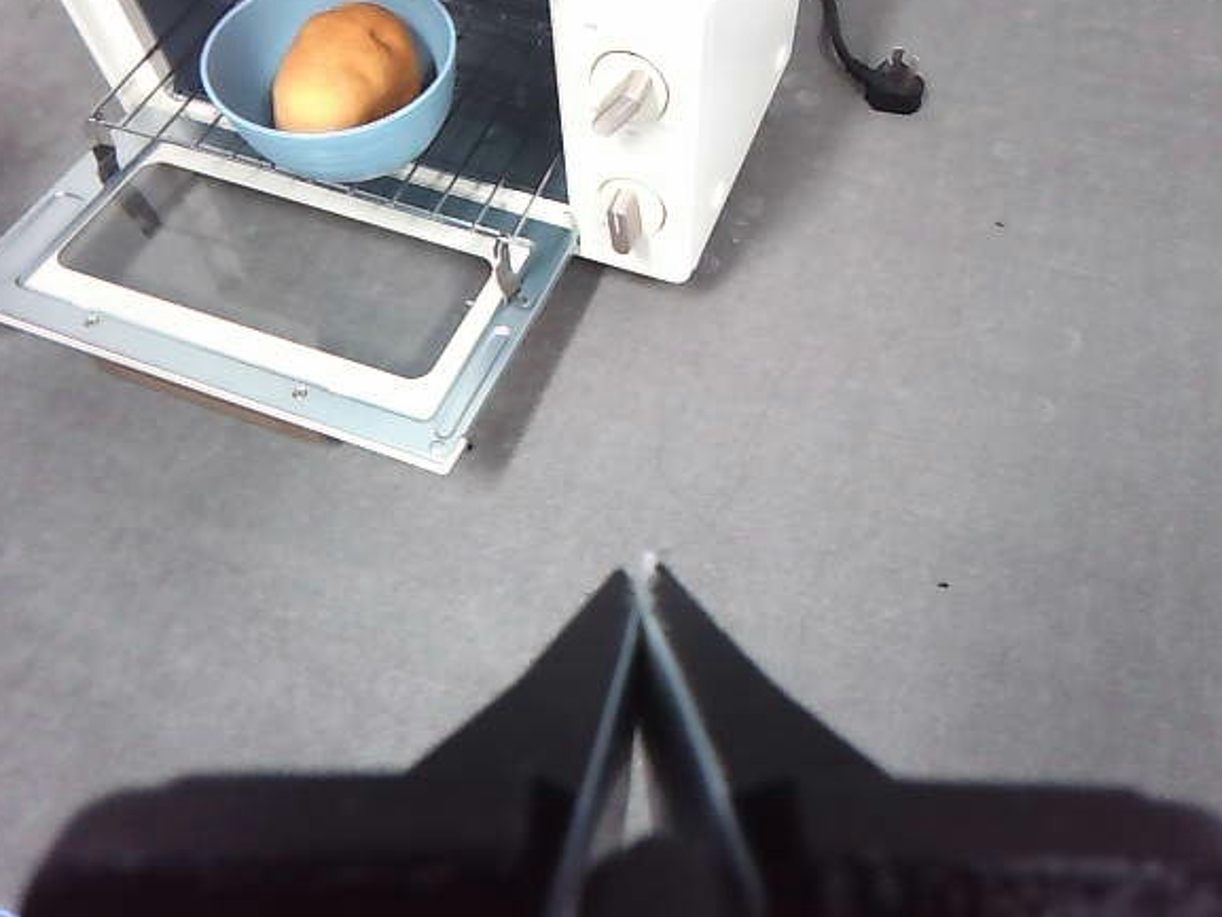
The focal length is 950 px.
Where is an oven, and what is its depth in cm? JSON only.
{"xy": [674, 28], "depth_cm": 39.2}
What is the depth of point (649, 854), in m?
0.112
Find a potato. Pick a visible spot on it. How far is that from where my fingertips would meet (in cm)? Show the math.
Where the fingertips would meet: at (647, 589), depth ~ 13.4 cm
Potato: at (346, 68), depth ~ 44.3 cm
Ahead = object depth - fingertip depth = 44.3 - 13.4 = 30.9 cm
Right of the fingertips ~ -13.9 cm
Down from the fingertips ~ -18.2 cm
Total distance = sqrt(ahead**2 + right**2 + down**2) = sqrt(30.9**2 + (-13.9)**2 + (-18.2)**2) = 38.5 cm
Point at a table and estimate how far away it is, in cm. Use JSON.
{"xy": [1013, 433], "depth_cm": 50.8}
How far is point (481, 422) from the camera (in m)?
0.511
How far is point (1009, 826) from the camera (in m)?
0.055
